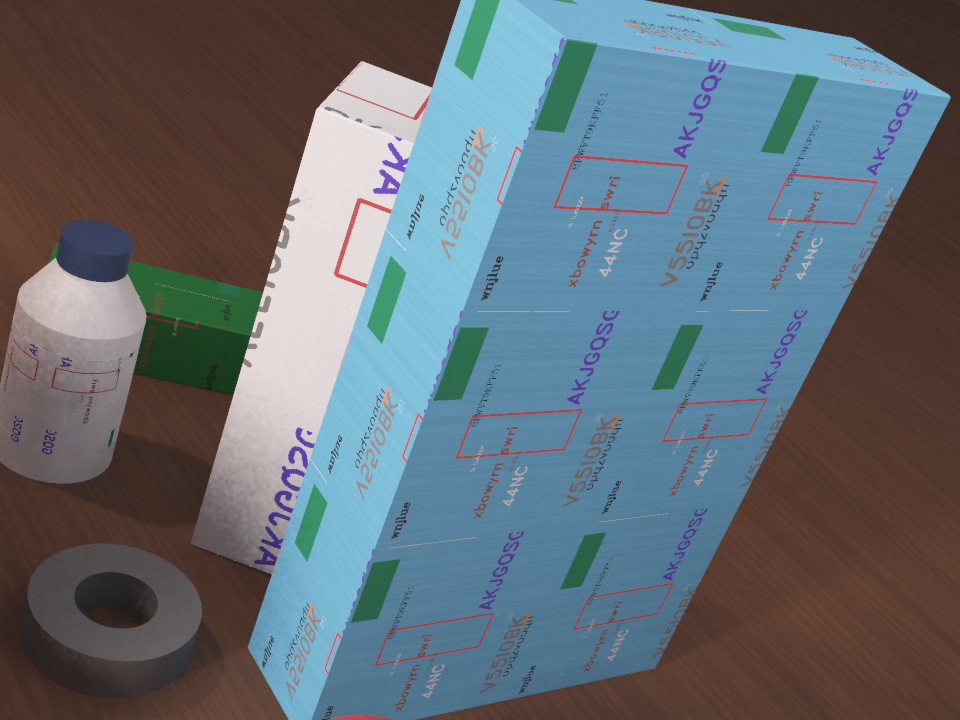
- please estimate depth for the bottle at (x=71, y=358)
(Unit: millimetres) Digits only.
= 581
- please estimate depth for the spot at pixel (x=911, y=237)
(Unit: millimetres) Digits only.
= 1347
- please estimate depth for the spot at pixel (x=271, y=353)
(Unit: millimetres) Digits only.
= 558
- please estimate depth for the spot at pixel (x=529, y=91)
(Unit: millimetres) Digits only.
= 409
